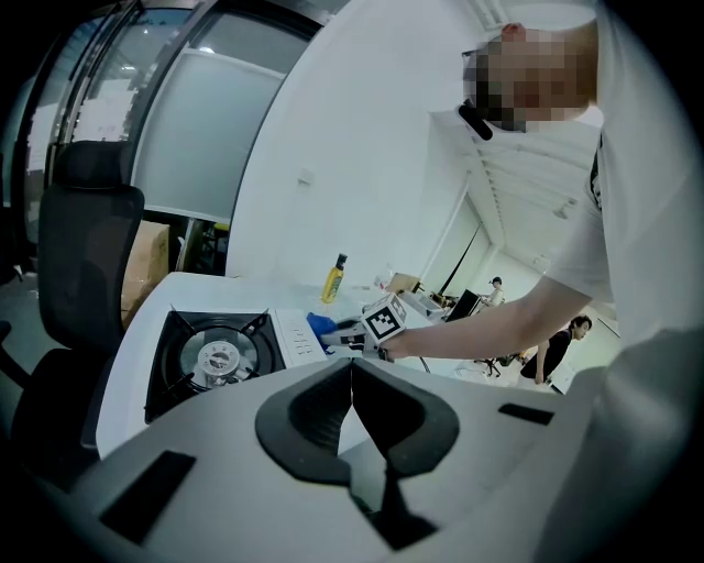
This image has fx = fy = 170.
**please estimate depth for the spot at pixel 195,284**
Approx. 42.2 centimeters.

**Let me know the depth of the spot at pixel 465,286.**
Approx. 426.3 centimeters.

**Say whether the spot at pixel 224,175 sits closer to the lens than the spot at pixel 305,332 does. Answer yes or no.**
No.

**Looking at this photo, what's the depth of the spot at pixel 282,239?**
Approx. 108.7 centimeters.

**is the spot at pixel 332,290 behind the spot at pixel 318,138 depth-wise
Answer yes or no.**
No.

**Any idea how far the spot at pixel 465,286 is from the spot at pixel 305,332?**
Approx. 523.1 centimeters.

